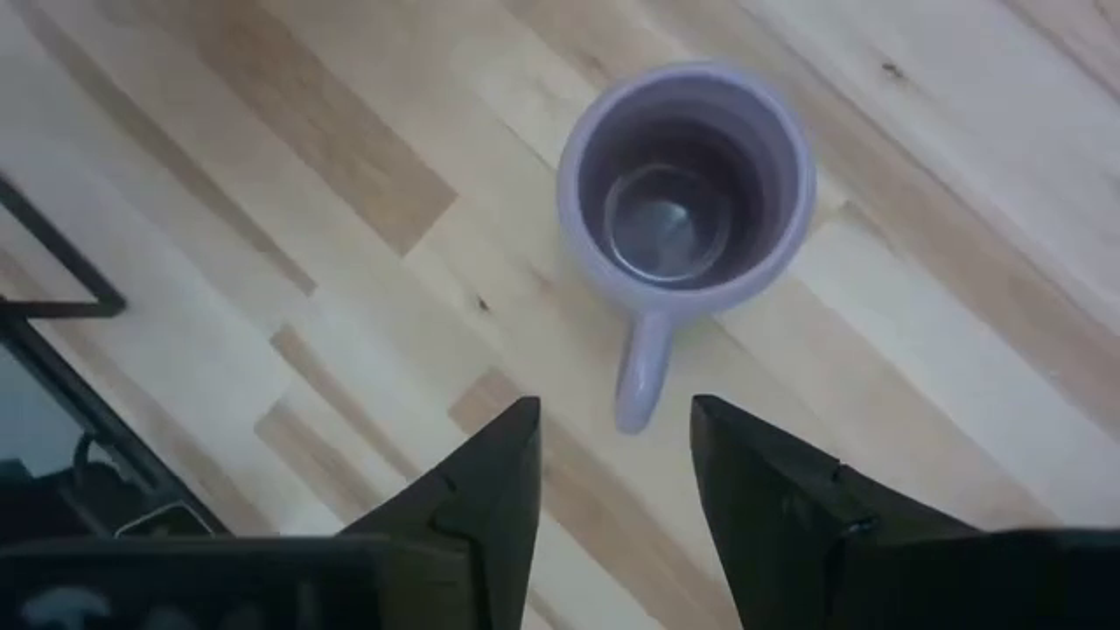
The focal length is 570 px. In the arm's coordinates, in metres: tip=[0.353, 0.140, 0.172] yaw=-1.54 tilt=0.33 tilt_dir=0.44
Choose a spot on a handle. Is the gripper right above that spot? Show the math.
Handle: at (639, 370)
Spot straight below the gripper: (629, 357)
Offset right in the image ~ 0.003 m
Offset up in the image ~ -0.004 m
Image right, in the arm's axes = (cos(yaw), sin(yaw)) = (cos(-1.54), sin(-1.54)) = (0.031, -1.000)
Image up, in the arm's axes = (-sin(yaw), cos(yaw)) = (1.000, 0.031)
Move = offset right * image right + offset up * image up = 0.003 * (0.031, -1.000) + (-0.004) * (1.000, 0.031) = (-0.004, -0.003) m
New position = tip + move = (0.353, 0.140) + (-0.004, -0.003) = (0.349, 0.137) m
Distance to move = sqrt((-0.004)**2 + (-0.003)**2) = 0.005 m
Lined up (within 0.02 m)? 0.005 < 0.02, so yes
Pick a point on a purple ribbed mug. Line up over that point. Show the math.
Purple ribbed mug: at (688, 189)
Spot straight below the gripper: (629, 357)
Offset right in the image ~ 0.026 m
Offset up in the image ~ 0.072 m
Image right, in the arm's axes = (cos(yaw), sin(yaw)) = (cos(-1.54), sin(-1.54)) = (0.031, -1.000)
Image up, in the arm's axes = (-sin(yaw), cos(yaw)) = (1.000, 0.031)
Move = offset right * image right + offset up * image up = 0.026 * (0.031, -1.000) + 0.072 * (1.000, 0.031) = (0.073, -0.024) m
New position = tip + move = (0.353, 0.140) + (0.073, -0.024) = (0.426, 0.116) m
Distance to move = sqrt(0.073**2 + (-0.024)**2) = 0.077 m
Lined up already (within 0.02 m)? 0.077 >= 0.02, so no
